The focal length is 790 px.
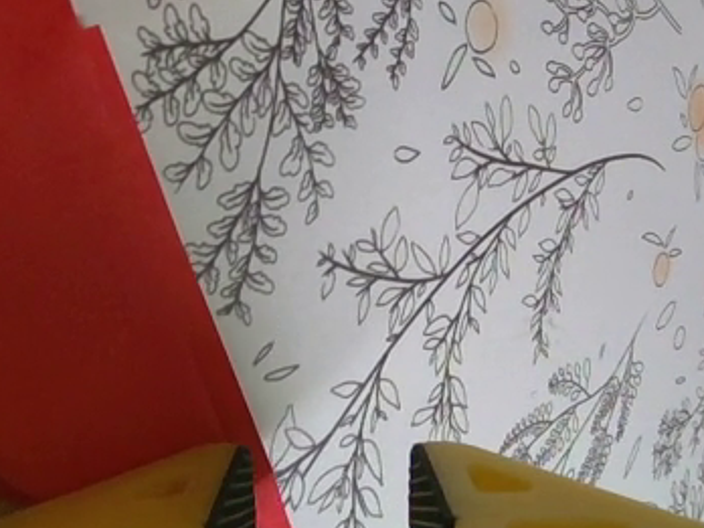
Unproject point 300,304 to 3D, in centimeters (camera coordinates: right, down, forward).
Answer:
(-0.7, 0.5, 10.7)

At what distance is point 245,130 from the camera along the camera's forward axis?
0.10 m

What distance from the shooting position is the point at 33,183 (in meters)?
0.08

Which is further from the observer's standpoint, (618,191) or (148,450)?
(618,191)

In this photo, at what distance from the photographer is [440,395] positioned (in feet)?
0.43

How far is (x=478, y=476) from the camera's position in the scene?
83mm

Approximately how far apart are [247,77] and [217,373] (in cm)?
3.7

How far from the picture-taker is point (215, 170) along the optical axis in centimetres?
9.4

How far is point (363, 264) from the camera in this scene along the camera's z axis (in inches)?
4.52

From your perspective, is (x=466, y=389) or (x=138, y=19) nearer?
(x=138, y=19)

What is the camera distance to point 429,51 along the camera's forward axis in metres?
0.12

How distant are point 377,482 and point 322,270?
0.118 feet

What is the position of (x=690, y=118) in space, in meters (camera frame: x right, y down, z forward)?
(0.083, -0.036, 0.194)

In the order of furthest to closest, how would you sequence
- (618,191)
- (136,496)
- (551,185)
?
(618,191) > (551,185) > (136,496)

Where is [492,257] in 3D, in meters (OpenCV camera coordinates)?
(0.024, -0.001, 0.138)

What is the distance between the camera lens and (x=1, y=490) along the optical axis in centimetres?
8.0

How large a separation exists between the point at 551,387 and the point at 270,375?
0.07 m

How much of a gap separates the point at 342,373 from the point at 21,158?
0.185 ft

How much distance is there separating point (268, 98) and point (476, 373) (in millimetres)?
65

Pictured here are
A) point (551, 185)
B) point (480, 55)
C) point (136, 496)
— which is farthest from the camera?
point (551, 185)

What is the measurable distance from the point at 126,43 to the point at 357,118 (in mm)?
37

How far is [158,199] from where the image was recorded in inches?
3.46
